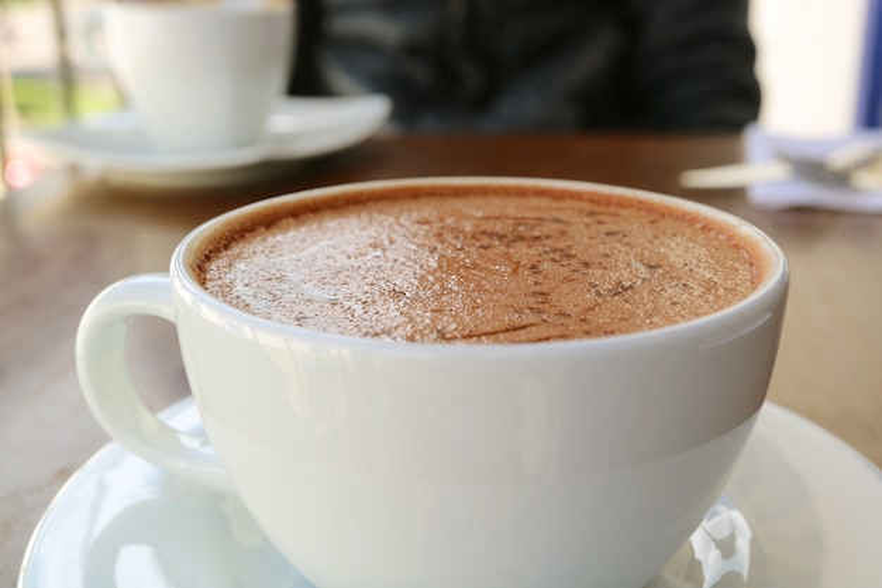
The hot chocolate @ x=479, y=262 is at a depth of 25.7 cm.
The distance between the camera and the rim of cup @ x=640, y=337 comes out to 21.2 cm.
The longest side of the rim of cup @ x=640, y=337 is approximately 10.0 cm.
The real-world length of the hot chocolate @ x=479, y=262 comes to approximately 10.2 cm.
